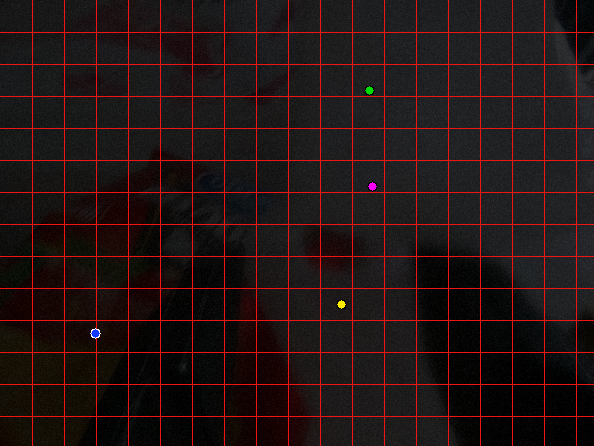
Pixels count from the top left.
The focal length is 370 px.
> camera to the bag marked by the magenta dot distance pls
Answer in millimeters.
94
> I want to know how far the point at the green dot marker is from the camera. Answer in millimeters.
96
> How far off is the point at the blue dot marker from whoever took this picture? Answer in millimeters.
113
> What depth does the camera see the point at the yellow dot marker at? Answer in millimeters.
116
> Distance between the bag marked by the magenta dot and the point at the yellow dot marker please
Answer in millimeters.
42
